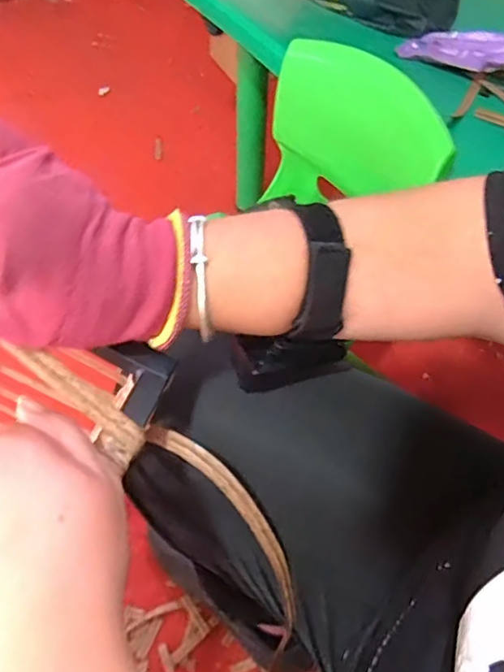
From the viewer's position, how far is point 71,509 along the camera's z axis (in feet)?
0.730

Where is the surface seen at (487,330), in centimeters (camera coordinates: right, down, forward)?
(13.7, -0.5, 31.9)

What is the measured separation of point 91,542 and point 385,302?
0.590ft

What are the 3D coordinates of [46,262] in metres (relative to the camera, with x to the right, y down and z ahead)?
(-0.087, -0.033, 0.241)

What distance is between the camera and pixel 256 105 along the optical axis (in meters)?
0.996

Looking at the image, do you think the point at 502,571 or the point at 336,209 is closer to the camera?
the point at 502,571

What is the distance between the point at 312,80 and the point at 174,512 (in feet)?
1.732

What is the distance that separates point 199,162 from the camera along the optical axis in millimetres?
1320

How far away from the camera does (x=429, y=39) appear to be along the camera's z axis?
70.4 centimetres

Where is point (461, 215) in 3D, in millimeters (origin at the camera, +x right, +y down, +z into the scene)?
(112, -65, 291)

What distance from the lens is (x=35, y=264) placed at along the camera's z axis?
0.238 meters

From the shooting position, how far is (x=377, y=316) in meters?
0.302

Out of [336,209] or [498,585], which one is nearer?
[498,585]

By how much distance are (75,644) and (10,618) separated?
2.5 cm

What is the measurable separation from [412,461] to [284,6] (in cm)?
75.8

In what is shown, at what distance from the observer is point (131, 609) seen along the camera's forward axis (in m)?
0.789

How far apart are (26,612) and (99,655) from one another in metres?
0.029

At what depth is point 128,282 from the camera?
265mm

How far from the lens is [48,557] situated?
0.210 m

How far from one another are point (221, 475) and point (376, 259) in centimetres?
15.0
